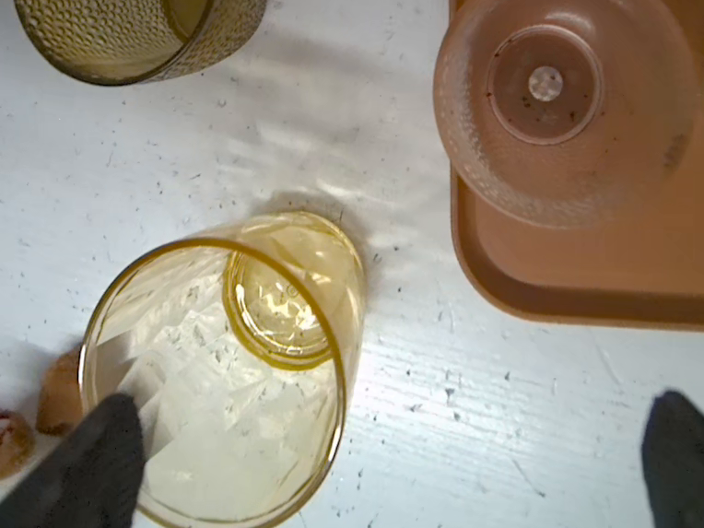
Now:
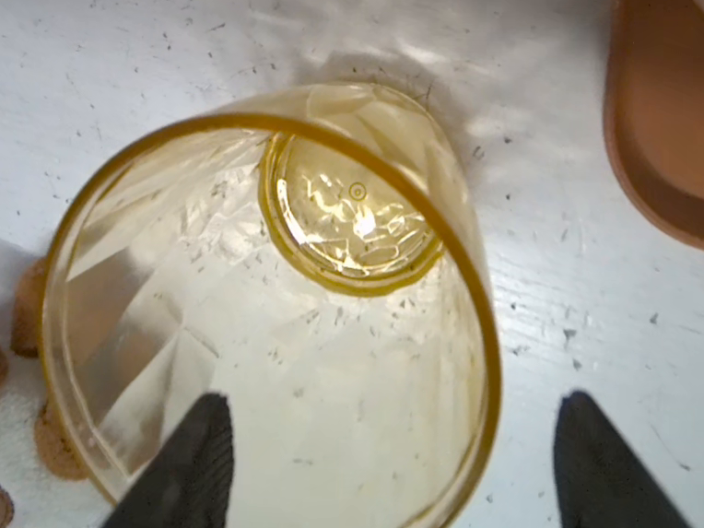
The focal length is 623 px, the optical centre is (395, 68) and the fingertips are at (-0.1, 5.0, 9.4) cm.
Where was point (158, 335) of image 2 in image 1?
[148, 392]
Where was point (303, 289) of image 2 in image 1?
[254, 366]
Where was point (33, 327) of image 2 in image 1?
[60, 403]
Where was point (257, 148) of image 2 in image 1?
[221, 262]
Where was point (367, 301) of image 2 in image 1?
[300, 373]
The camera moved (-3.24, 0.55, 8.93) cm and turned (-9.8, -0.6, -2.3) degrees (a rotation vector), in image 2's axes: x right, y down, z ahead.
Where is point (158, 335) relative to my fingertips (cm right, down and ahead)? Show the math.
In image 1: (148, 392)
Lens distortion: small, but non-square pixels can throw off triangulation
Depth ≈ 14.1 cm
Right of the camera ≈ -5.4 cm
Down from the camera ≈ 5.7 cm
Offset = (right, down, depth) − fingertips = (-5.4, 5.7, 14.1) − (-0.1, 5.0, 9.4) = (-5.3, 0.7, 4.7) cm
Would the fingertips close on that exact spot? no
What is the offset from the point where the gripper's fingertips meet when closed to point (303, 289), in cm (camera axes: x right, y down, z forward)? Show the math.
In image 1: (254, 366)
Lens distortion: small, but non-square pixels can throw off triangulation
Depth ≈ 19.2 cm
Right of the camera ≈ -2.8 cm
Down from the camera ≈ 6.4 cm
Offset = (right, down, depth) − fingertips = (-2.8, 6.4, 19.2) − (-0.1, 5.0, 9.4) = (-2.7, 1.4, 9.8) cm
Would the fingertips close on that exact spot? no
